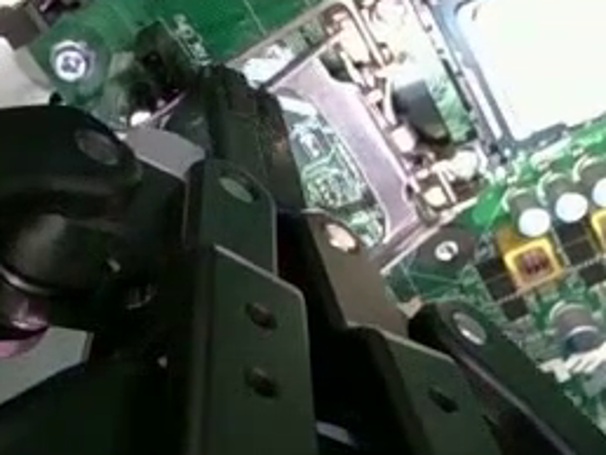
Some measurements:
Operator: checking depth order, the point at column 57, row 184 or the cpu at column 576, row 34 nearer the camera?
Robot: the point at column 57, row 184
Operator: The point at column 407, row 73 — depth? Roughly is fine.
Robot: 0.18 metres
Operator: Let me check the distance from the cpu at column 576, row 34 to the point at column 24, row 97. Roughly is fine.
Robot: 0.11 metres
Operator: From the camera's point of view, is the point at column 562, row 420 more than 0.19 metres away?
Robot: nope
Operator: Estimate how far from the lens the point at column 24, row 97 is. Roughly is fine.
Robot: 0.18 metres
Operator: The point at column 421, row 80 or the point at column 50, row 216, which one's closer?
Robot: the point at column 50, row 216
